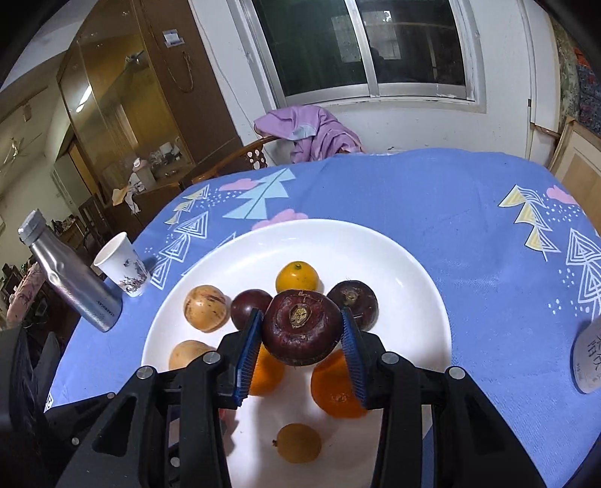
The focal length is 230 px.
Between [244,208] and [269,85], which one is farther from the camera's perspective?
[269,85]

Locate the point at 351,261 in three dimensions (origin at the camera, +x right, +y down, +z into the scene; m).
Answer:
(0.046, 0.005, 0.213)

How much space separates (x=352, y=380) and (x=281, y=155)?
50.31 inches

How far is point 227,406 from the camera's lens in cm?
6.3

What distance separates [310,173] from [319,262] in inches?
8.29

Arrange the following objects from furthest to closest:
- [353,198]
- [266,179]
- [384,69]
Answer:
[384,69] → [266,179] → [353,198]

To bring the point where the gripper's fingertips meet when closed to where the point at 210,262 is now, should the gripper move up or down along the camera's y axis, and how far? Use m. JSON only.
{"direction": "up", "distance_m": 0.029}

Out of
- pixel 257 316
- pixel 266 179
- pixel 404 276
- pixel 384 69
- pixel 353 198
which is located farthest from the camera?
pixel 384 69

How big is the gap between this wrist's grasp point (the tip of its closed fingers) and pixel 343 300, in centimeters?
5.0

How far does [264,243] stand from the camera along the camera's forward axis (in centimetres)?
25.1

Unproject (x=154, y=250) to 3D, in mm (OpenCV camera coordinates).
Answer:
(-279, -10, 374)

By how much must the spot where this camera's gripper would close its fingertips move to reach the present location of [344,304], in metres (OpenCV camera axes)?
(0.030, -0.001, 0.038)

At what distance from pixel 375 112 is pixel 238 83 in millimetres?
762

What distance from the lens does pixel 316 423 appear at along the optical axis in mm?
129

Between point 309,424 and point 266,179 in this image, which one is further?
point 266,179

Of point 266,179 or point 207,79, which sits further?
point 207,79

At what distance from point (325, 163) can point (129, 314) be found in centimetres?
41.5

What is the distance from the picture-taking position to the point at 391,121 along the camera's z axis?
0.943 meters

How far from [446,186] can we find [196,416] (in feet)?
1.173

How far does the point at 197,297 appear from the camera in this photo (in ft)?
0.642

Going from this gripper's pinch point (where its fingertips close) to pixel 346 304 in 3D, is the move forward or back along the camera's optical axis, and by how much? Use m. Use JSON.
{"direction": "forward", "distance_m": 0.037}

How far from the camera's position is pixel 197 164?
3.195ft

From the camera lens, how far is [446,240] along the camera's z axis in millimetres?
214

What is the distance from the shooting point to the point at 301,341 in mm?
103

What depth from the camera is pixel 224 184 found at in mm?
461

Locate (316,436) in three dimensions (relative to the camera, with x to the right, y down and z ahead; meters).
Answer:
(0.009, 0.109, 0.109)

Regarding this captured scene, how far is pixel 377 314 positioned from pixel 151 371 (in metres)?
0.160
